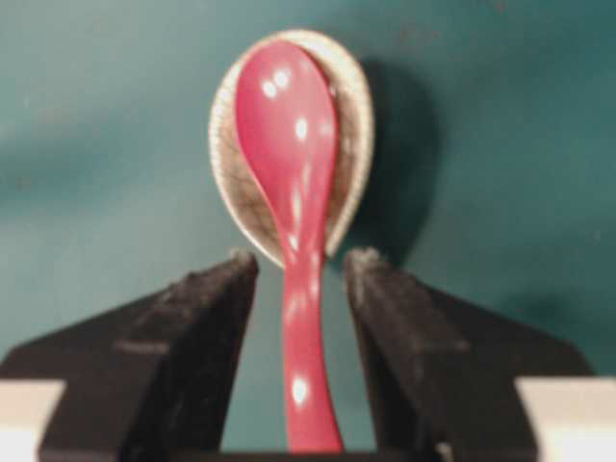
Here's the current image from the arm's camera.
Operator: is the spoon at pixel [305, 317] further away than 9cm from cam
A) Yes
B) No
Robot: A)
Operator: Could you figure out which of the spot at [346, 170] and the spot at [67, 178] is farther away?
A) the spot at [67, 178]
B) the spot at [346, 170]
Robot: A)
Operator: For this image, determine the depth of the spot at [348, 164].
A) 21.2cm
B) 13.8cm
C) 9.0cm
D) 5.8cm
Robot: A)
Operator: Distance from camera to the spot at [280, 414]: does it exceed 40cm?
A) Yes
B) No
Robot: B)
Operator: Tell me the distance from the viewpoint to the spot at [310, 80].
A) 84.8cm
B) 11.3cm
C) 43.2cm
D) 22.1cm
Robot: D)
